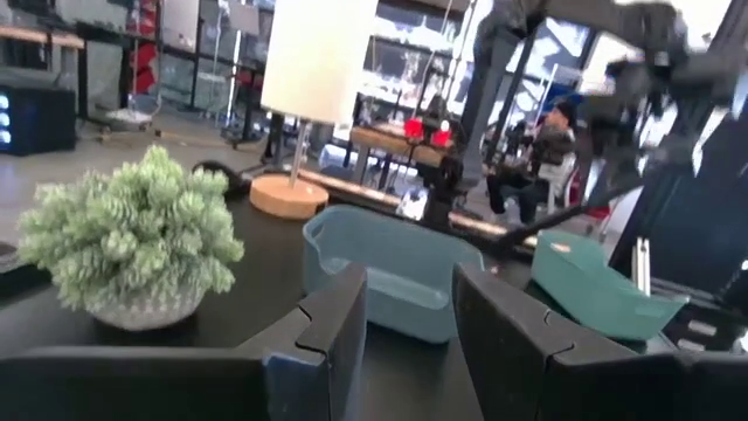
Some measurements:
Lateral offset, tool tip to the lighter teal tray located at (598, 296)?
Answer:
I'd say 0.255 metres to the right.
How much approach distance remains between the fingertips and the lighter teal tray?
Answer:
0.295 metres forward.
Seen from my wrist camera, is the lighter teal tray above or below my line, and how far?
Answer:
Offset is 0.191 metres down.
